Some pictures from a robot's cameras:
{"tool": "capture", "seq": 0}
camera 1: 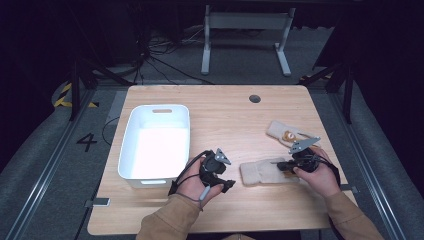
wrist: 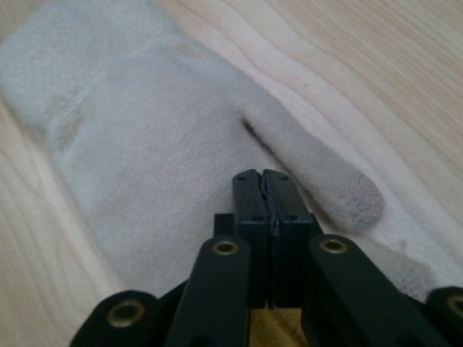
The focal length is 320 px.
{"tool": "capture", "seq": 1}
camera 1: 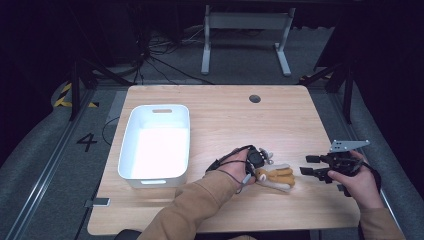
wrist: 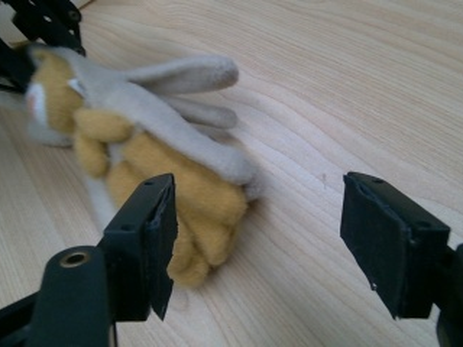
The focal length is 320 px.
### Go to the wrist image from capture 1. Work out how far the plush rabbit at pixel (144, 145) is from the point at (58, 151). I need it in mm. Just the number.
117

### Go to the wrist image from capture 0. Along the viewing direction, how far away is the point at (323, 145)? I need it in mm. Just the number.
122

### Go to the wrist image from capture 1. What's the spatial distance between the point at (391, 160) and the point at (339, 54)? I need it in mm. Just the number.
96

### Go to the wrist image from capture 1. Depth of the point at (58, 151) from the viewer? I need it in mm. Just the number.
239

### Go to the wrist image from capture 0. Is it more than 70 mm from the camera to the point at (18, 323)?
Yes

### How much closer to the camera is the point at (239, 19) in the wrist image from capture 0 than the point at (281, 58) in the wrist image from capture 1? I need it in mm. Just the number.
89

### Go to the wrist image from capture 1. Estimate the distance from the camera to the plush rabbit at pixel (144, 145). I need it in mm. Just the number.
160

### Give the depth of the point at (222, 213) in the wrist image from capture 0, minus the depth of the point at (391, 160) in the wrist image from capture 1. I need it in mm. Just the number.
-86

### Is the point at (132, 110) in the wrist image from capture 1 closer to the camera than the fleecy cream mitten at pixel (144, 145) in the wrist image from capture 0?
No

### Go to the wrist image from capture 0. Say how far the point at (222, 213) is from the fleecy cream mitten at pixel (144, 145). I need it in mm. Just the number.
37

